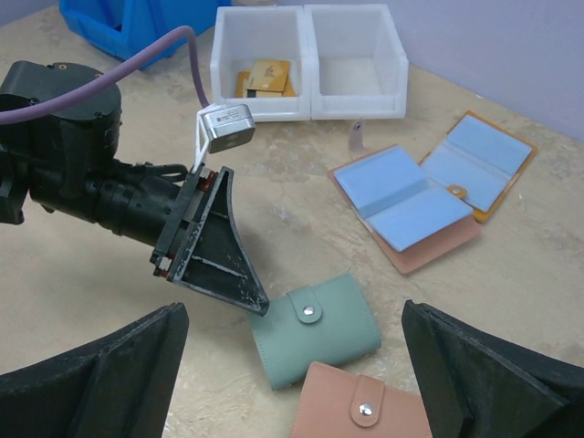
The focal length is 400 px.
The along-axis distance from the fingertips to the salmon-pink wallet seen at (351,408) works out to 47 mm.
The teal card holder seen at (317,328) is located 207 mm from the end effector's fingertips.
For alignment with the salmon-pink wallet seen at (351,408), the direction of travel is right.
